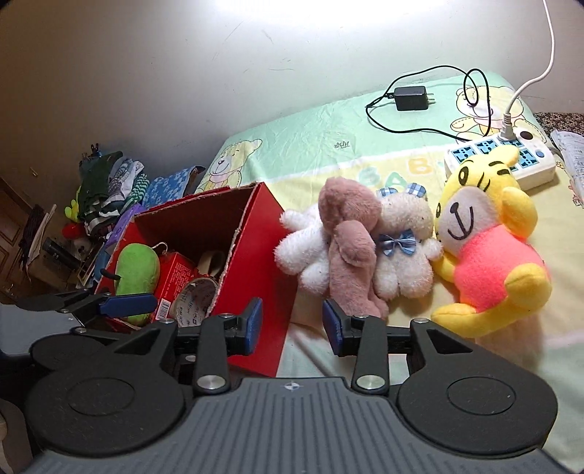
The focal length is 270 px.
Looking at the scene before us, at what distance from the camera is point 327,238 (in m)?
0.28

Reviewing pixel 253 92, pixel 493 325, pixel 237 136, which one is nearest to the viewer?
pixel 493 325

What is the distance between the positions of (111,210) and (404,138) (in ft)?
2.79

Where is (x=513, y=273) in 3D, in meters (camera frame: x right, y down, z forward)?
(0.154, 0.026, 0.143)

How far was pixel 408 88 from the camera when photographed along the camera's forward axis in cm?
44.7

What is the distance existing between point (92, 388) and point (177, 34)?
0.75 m

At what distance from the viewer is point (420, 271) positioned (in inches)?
9.78

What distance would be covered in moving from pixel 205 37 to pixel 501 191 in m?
0.68

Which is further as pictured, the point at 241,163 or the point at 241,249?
the point at 241,163

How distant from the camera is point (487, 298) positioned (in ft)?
0.59

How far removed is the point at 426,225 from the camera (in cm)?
26.2

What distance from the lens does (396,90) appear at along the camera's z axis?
45.9 cm

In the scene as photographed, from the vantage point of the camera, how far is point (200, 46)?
528 millimetres

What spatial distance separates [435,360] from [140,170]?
3.278ft

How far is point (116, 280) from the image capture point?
35.4 cm

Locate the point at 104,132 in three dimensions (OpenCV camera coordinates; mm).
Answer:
(-730, -405, 808)

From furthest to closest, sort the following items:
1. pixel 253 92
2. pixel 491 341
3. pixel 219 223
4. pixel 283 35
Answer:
pixel 253 92 → pixel 283 35 → pixel 219 223 → pixel 491 341

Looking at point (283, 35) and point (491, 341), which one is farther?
point (283, 35)

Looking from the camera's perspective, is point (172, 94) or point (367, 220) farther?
point (172, 94)

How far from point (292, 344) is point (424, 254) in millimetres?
180

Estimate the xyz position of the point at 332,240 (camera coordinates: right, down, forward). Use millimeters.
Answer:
(38, 4, 264)

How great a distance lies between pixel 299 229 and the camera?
29.8 centimetres

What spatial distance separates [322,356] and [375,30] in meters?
0.61
